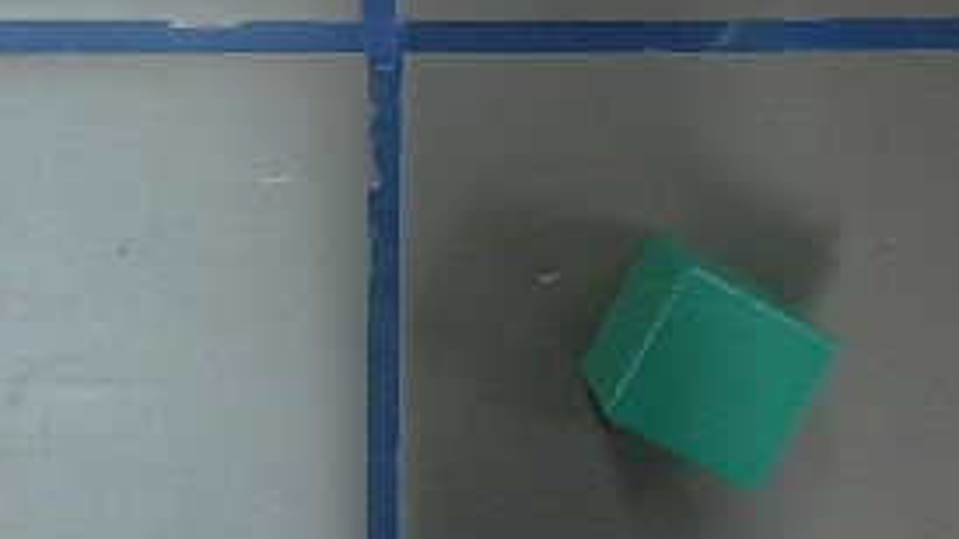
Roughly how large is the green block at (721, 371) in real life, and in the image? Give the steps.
Physical span: about 6.0 cm
Edges: (611, 313), (803, 414)
Apparent span = sqrt((803 - 611)^2 + (414 - 313)^2) = 217 px
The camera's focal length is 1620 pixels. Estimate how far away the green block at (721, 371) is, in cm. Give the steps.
Distance = focal length * physical span / apparent span = 1620 * 6.0 / 217 = 44.8 cm
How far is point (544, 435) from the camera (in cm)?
50.1
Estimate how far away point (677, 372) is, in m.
0.448
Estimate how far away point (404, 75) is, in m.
0.489
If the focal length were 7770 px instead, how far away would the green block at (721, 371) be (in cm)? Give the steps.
Distance = focal length * physical span / apparent span = 7770 * 6.0 / 217 = 214.8 cm
